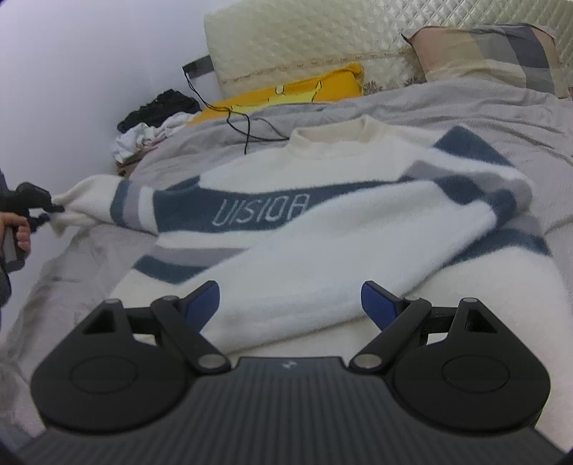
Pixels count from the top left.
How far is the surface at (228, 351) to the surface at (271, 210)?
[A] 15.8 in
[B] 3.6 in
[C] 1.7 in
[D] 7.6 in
D
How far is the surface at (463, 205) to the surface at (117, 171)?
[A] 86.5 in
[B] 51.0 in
B
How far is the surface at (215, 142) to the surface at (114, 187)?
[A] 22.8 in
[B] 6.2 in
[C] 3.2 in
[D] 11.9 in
D
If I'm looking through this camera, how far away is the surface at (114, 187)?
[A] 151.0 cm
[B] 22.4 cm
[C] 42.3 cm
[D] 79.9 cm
C
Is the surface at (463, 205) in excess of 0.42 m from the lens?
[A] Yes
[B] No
B
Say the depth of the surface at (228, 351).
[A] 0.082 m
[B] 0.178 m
B
